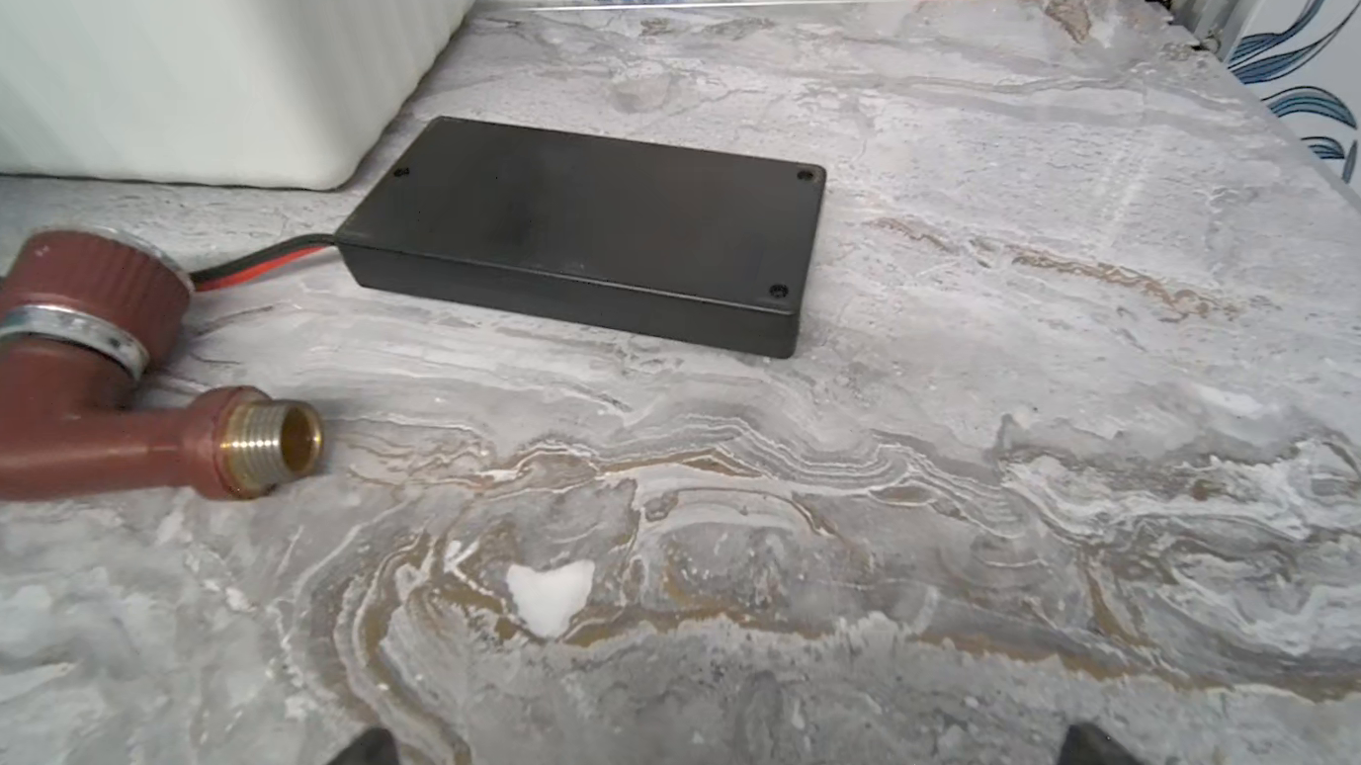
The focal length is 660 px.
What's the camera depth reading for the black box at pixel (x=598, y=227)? 20.6 cm
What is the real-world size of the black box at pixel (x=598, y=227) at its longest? 14.2 cm
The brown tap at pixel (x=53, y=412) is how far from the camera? 16.7 cm
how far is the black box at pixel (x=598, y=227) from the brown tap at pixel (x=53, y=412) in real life 14.5 cm
